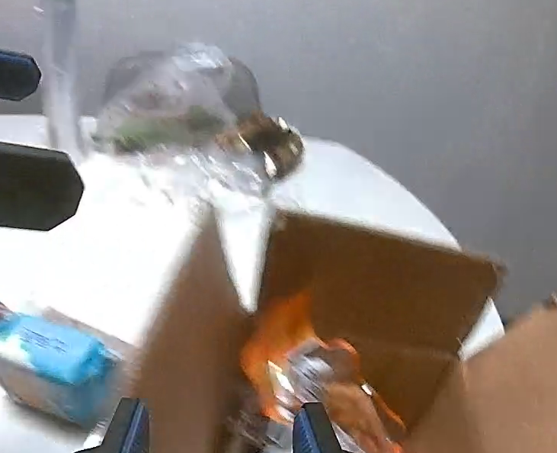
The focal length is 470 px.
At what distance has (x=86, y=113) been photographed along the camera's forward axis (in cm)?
124.0

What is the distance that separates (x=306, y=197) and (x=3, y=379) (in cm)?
47.5

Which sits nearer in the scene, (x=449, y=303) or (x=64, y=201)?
(x=64, y=201)

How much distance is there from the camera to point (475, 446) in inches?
8.44

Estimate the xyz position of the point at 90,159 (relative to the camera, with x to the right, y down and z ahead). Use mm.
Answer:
(-285, -110, 678)

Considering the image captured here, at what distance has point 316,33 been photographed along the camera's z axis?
3.811 feet

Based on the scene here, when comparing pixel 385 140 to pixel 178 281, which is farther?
pixel 385 140

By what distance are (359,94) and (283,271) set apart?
1.096m

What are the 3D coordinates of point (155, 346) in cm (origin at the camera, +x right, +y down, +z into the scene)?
(-4.4, 4.3, 16.1)

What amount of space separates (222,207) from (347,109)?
2.578 feet

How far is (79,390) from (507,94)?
135.0 centimetres

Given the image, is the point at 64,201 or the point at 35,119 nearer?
the point at 64,201

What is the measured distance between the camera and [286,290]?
0.831ft

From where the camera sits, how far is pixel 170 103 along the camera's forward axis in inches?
23.53

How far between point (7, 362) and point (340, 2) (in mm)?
1142

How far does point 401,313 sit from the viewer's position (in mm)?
252

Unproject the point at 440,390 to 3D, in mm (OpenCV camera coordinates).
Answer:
(106, 100, 274)

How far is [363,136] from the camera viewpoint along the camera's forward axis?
4.294ft

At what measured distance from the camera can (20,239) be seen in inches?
18.95

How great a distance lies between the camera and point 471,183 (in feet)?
4.522

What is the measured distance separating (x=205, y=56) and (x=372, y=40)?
0.697 meters

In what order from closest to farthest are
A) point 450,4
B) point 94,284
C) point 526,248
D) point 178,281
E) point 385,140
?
1. point 178,281
2. point 94,284
3. point 450,4
4. point 385,140
5. point 526,248

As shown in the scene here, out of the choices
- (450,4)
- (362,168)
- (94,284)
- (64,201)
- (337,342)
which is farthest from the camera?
(450,4)
